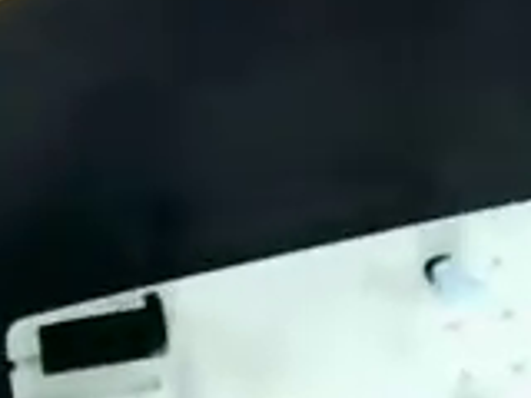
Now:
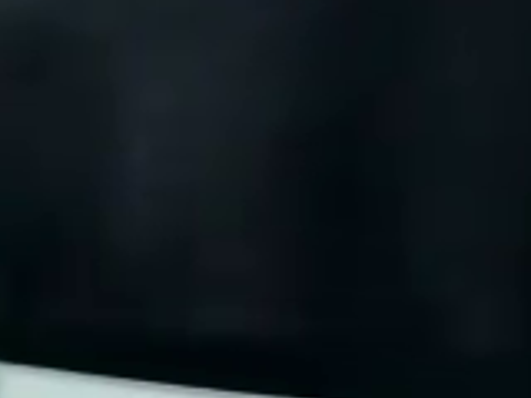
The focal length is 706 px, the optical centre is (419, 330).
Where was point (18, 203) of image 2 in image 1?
[154, 185]
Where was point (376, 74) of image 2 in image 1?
[367, 65]
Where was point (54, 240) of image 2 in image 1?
[189, 197]
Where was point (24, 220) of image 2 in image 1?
[162, 192]
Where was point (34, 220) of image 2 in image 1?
[171, 190]
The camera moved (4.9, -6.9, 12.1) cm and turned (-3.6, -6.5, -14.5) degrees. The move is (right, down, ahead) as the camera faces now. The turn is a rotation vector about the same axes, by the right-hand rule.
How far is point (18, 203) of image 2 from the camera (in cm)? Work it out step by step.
In image 1: (154, 185)
Lens distortion: too large to triangulate
Depth by eye: about 16.6 cm
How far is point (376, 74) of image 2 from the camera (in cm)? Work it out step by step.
In image 1: (367, 65)
Lens distortion: too large to triangulate
Depth by eye: about 14.4 cm
